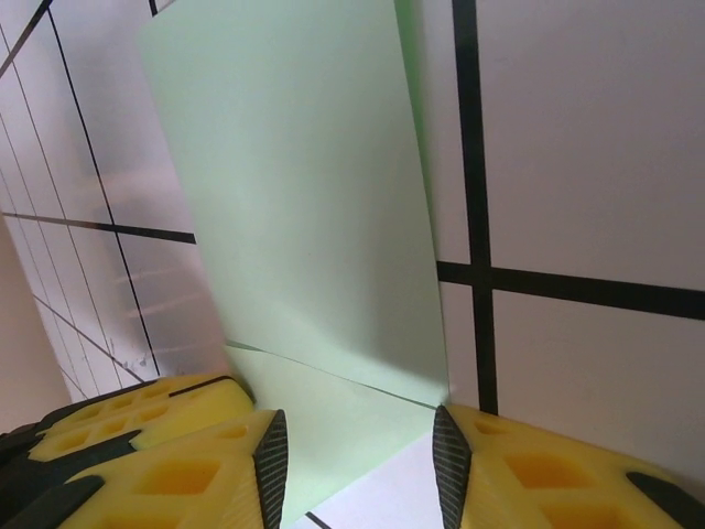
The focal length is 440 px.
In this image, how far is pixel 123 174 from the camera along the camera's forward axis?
7.23 inches

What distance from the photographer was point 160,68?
0.13 m

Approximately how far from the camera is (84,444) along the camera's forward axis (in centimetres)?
13.2

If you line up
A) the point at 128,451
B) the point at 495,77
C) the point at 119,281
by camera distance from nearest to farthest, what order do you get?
the point at 495,77, the point at 128,451, the point at 119,281

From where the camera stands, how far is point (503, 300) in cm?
7.4

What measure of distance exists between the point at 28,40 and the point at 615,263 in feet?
0.93

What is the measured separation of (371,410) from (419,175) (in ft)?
0.20

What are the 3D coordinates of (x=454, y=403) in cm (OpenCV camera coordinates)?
(2.1, 2.7, 8.8)

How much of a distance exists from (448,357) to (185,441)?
2.00 inches

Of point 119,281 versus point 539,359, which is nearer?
point 539,359

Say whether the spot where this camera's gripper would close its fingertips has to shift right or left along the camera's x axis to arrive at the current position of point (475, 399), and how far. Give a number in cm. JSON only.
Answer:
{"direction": "right", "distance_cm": 2.2}

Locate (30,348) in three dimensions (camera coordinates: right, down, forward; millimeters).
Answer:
(-415, 103, 555)

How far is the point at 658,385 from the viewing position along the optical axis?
0.06 m

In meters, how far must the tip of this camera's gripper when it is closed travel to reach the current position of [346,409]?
0.03

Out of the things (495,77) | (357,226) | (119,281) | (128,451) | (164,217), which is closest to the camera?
(495,77)

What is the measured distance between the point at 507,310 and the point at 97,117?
19.0 cm

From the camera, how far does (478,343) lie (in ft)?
0.27

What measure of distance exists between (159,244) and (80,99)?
79mm

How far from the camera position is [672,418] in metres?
0.06

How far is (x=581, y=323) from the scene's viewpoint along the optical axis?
0.07 meters

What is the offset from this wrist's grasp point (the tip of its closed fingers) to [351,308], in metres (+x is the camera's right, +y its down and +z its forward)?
(-0.002, -0.025, 0.011)

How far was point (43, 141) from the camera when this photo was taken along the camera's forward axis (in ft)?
0.87

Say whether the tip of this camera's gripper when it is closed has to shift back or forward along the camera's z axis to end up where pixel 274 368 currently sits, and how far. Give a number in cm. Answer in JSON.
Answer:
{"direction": "forward", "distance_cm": 4.7}

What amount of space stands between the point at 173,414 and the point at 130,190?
100mm

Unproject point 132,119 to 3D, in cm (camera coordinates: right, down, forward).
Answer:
(-8.1, -5.5, 16.0)

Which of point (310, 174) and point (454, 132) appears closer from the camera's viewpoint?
point (454, 132)

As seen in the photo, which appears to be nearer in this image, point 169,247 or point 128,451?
point 128,451
